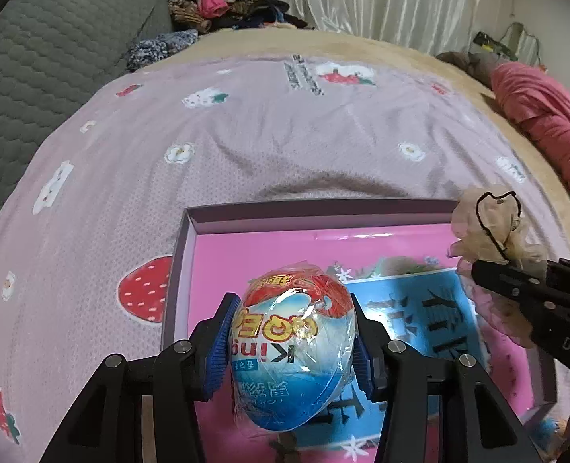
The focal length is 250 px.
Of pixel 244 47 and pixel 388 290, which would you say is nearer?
pixel 388 290

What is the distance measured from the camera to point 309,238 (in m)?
0.20

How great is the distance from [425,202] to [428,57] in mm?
1267

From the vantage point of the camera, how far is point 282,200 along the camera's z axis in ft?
0.60

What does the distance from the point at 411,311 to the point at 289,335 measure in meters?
0.13

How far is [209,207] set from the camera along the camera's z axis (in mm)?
179

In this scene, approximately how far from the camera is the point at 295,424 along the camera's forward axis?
69mm

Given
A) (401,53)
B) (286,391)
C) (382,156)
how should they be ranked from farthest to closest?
(401,53)
(382,156)
(286,391)

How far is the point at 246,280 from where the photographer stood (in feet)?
0.57

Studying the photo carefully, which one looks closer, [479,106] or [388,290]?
[388,290]

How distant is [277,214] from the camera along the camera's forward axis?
19.0cm

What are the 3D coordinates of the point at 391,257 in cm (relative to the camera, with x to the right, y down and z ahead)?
(8.7, 2.1, 18.6)

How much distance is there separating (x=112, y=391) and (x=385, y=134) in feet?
1.12

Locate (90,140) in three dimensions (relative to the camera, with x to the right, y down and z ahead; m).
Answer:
(-0.308, -0.145, 0.279)

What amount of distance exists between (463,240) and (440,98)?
46.2cm

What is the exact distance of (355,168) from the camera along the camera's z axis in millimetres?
236

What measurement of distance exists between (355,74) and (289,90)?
0.666ft

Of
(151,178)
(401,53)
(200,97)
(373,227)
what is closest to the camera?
(373,227)

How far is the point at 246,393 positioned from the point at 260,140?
0.24 m

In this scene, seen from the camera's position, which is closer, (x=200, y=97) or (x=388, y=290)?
(x=388, y=290)

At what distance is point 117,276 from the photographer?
16.7 cm

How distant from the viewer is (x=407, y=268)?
0.593 feet

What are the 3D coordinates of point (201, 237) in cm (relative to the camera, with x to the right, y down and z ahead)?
(-6.7, 0.5, 19.1)
